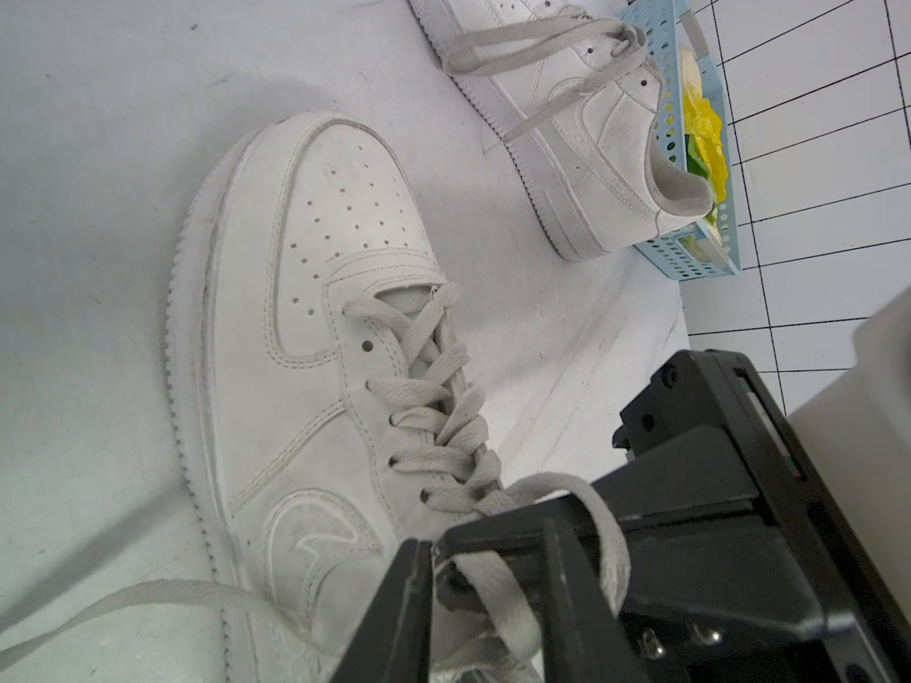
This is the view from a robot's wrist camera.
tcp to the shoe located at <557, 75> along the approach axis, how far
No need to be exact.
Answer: 250 millimetres
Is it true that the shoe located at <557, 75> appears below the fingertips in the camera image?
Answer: No
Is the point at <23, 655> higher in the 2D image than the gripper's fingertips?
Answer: No
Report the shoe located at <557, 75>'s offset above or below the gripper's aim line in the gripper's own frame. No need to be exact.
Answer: Up: 88 millimetres
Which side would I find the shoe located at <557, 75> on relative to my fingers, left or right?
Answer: Right
